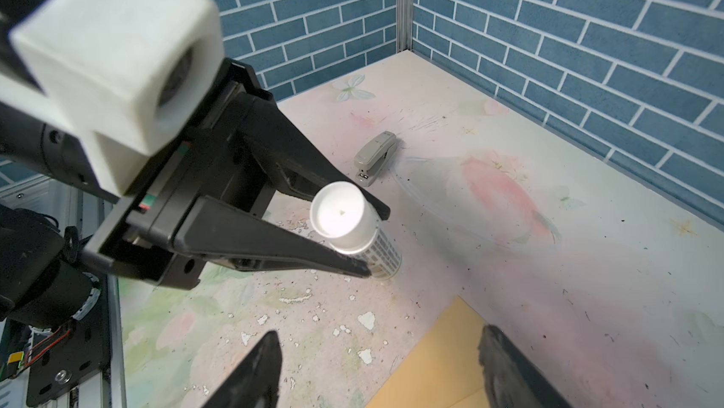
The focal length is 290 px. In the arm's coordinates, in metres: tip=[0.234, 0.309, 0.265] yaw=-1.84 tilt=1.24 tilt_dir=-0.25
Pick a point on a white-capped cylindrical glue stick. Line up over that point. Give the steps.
White-capped cylindrical glue stick: pixel (341, 219)
Spot straight below the gripper: below the picture
Error right in the picture ≈ -0.013 m
Error up in the picture ≈ 0.038 m
Picture right, in the arm's axes = (cos(yaw), sin(yaw)) = (cos(-1.84), sin(-1.84)) = (-0.266, -0.964)
Picture up, in the arm's axes = (-sin(yaw), cos(yaw)) = (0.964, -0.266)
Move = error right × picture right + error up × picture up = -0.013 × (-0.266, -0.964) + 0.038 × (0.964, -0.266) = (0.040, 0.002) m
Goal = tip + move = (0.234, 0.309) + (0.040, 0.002) = (0.274, 0.311) m
Length of the move = √(0.040² + 0.002²) = 0.040 m
Lined up to begin with (within 0.02 m)? 0.040 ≥ 0.02, so no
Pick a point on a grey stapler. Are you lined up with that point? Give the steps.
Grey stapler: pixel (374, 155)
Spot straight below the gripper: below the picture
Error right in the picture ≈ -0.007 m
Error up in the picture ≈ 0.321 m
Picture right, in the arm's axes = (cos(yaw), sin(yaw)) = (cos(-1.84), sin(-1.84)) = (-0.266, -0.964)
Picture up, in the arm's axes = (-sin(yaw), cos(yaw)) = (0.964, -0.266)
Move = error right × picture right + error up × picture up = -0.007 × (-0.266, -0.964) + 0.321 × (0.964, -0.266) = (0.311, -0.079) m
Goal = tip + move = (0.234, 0.309) + (0.311, -0.079) = (0.545, 0.230) m
Length of the move = √(0.311² + (-0.079)²) = 0.321 m
Lined up (within 0.02 m)? 0.321 ≥ 0.02, so no
